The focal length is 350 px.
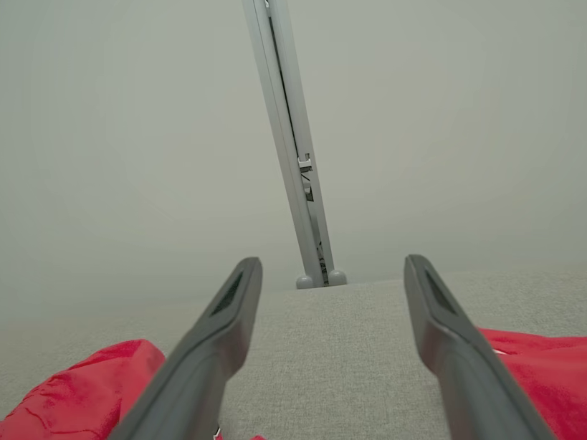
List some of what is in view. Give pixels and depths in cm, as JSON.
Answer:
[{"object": "shorts", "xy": [56, 409], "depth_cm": 24.2}]

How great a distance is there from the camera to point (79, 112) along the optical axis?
0.72 meters

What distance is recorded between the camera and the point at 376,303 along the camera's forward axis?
0.41 metres

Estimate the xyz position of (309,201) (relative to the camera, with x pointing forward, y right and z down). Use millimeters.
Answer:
(732, 34, -40)

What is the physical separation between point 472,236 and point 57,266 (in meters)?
0.92

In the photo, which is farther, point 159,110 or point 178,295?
point 178,295

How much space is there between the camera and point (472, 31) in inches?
22.53

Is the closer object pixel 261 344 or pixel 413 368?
pixel 413 368

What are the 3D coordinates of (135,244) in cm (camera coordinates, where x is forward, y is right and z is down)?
(80.3, -34.3, 5.3)

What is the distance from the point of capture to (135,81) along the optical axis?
685 mm

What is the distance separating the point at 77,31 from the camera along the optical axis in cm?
67.0

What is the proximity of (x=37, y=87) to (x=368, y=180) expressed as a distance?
0.65 metres

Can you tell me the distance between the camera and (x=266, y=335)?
0.38 m

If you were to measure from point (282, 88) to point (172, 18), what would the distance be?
217 millimetres

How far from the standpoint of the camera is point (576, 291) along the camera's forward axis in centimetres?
35.3

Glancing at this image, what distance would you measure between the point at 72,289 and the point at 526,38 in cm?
106.6

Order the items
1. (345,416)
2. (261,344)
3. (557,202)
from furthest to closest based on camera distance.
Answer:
(557,202), (261,344), (345,416)

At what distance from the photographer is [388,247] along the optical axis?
733 millimetres
